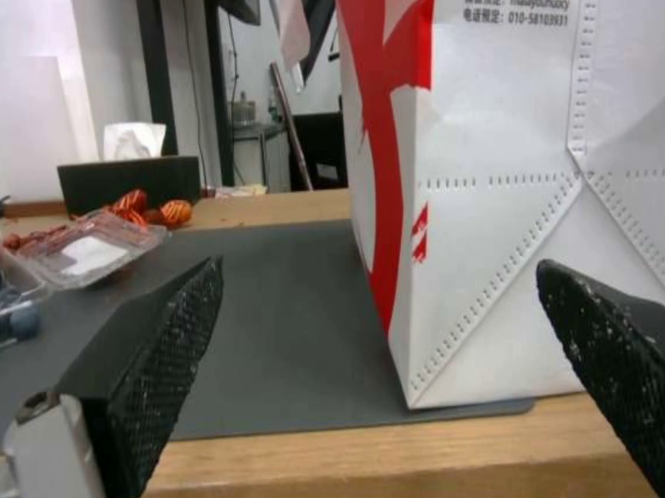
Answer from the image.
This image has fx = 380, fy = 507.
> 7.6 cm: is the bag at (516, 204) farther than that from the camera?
yes
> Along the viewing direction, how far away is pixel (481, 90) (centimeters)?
approximately 17.1 cm
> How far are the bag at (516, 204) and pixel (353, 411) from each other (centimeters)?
approximately 12.3 cm
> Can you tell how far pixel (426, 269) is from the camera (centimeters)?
approximately 18.8 cm
